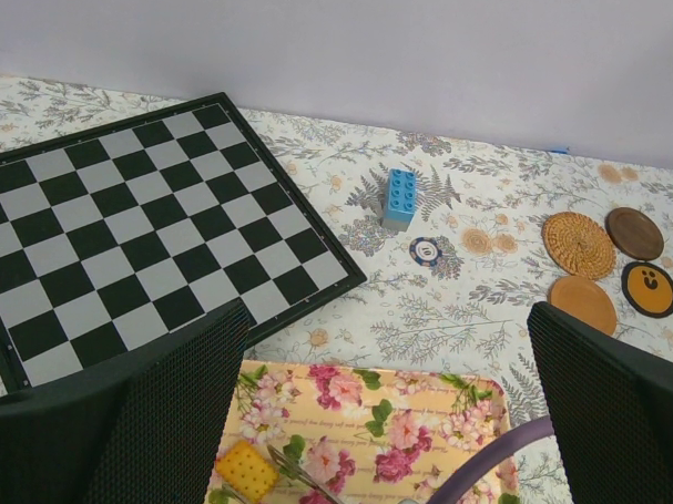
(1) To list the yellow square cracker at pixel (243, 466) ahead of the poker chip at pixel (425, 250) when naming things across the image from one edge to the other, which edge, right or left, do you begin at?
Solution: left
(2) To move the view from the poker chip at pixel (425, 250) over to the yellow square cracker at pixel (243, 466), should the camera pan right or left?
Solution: left
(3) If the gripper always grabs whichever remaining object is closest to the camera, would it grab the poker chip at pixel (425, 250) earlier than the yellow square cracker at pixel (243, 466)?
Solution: no
